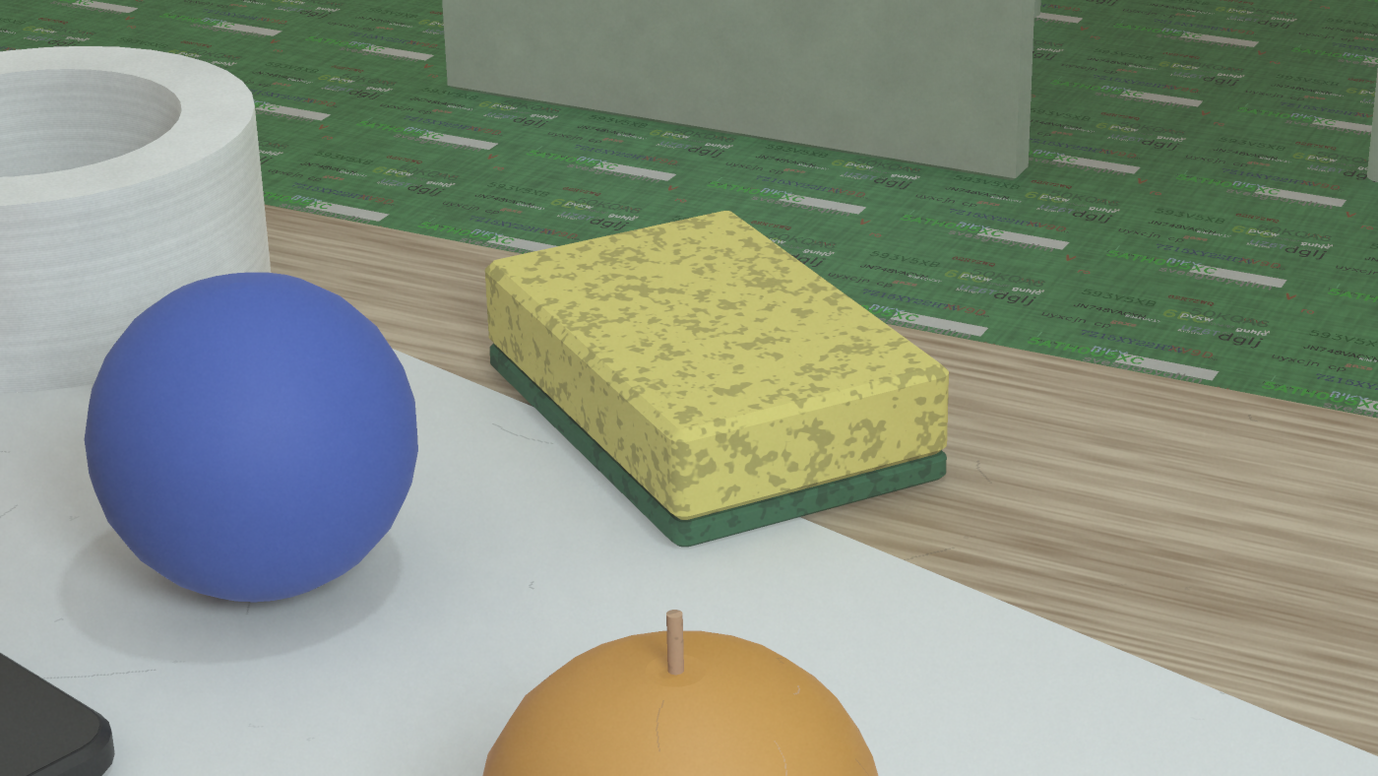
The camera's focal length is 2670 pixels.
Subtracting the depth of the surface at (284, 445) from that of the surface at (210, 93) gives 17.1 cm.
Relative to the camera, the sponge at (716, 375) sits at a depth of 57.6 cm.
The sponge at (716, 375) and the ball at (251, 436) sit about 11.2 cm from each other.
